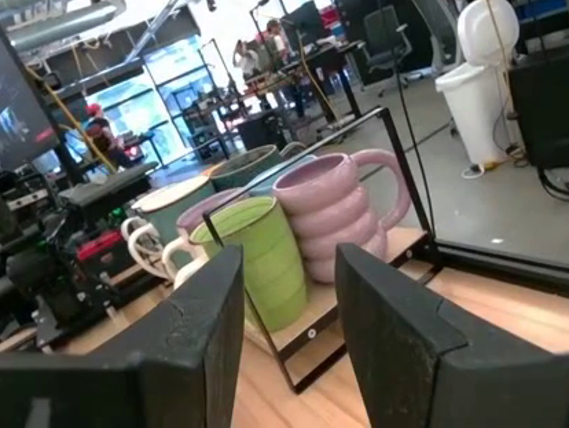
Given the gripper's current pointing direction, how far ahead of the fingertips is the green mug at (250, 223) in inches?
9.2 inches.
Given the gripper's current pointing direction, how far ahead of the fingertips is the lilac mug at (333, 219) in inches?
10.4 inches.
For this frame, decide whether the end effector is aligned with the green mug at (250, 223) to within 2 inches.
Nope.
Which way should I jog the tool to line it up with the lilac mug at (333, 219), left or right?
Right.
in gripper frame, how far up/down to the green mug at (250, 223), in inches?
Down 4.1 inches.
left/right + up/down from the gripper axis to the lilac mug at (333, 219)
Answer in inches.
Right 2.4 inches, then down 4.5 inches.
